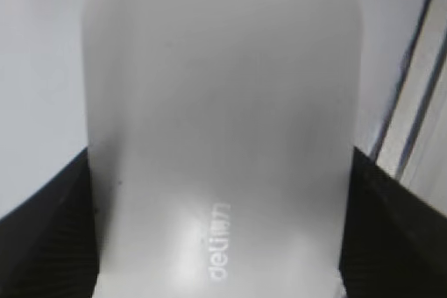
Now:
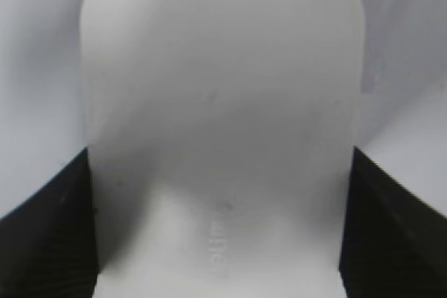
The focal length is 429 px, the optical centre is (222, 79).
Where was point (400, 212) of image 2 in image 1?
on the gripper
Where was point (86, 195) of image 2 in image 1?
on the gripper
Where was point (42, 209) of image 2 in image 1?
on the gripper
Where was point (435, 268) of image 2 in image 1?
on the gripper
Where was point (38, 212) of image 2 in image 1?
on the gripper
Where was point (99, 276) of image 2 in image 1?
moved
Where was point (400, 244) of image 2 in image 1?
on the gripper
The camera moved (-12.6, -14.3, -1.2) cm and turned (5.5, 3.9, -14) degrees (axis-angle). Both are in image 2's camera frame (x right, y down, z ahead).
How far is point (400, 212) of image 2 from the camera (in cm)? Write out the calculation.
In image 1: it moves with the camera, so can't triangulate
Depth ~ 8.2 cm
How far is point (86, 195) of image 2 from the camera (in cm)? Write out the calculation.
In image 1: it moves with the camera, so can't triangulate
Depth ~ 9.5 cm
